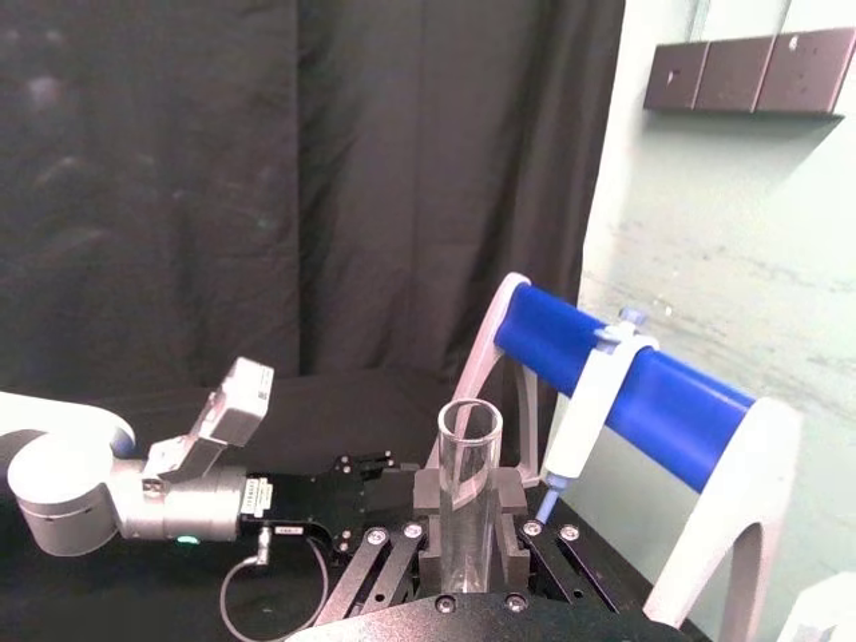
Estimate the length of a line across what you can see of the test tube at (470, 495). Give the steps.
Actual span ≈ 1.5 cm
Edge pixels: (440, 495), (495, 495)
Apparent span = 495 - 440 = 55 px
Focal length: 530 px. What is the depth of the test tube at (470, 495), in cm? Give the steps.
Depth = focal length * actual span / apparent span = 530 * 1.5 / 55 = 14.5 cm
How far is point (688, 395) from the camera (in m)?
0.360
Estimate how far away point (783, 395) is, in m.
0.683
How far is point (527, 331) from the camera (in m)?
0.510
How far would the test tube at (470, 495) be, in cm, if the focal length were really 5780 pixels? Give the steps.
Depth = focal length * actual span / apparent span = 5780 * 1.5 / 55 = 157.6 cm
